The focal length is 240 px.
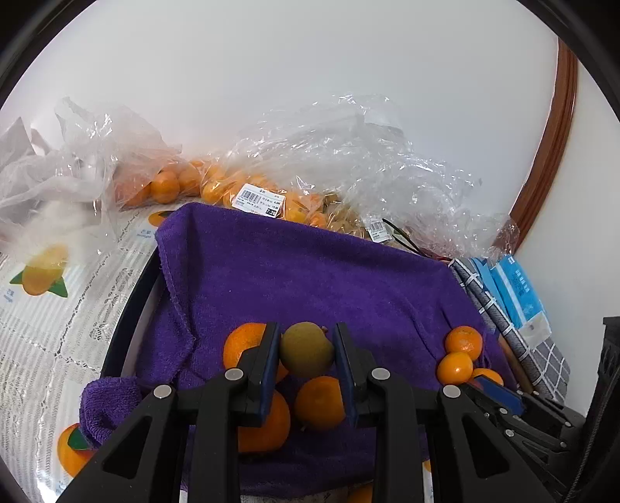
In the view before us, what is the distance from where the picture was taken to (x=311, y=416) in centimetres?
10.8

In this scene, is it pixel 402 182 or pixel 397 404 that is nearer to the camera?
pixel 397 404

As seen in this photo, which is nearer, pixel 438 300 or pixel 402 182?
pixel 438 300

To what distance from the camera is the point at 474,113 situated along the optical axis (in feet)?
1.003

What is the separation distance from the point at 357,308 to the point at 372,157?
0.813 feet

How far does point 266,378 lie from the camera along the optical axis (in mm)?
79

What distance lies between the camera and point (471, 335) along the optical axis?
0.188 m

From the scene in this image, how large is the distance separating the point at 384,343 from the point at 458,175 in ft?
0.970

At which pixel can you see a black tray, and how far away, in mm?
(120, 329), 97 mm

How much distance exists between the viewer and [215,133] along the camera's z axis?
0.296 m

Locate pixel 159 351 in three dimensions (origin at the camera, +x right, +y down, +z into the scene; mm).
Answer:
(-89, 50, 118)

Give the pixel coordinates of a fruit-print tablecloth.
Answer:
(43,310)

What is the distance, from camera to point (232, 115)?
28.6 cm

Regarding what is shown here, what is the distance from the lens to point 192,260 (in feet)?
0.582

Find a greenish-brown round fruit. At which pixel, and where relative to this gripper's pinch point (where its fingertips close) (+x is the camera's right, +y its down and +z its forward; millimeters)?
(306,350), offset (1, 4, -24)

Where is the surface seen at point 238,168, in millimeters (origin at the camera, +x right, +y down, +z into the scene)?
(-90, -133, 288)

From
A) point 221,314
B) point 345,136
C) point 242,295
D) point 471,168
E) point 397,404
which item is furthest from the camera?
point 471,168

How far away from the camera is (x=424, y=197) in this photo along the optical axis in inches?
14.68

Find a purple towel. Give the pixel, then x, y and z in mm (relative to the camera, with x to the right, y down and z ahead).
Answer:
[310,279], at (5, 10, 227)

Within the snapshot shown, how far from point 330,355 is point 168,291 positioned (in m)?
0.119

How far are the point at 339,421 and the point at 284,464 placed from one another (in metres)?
0.044
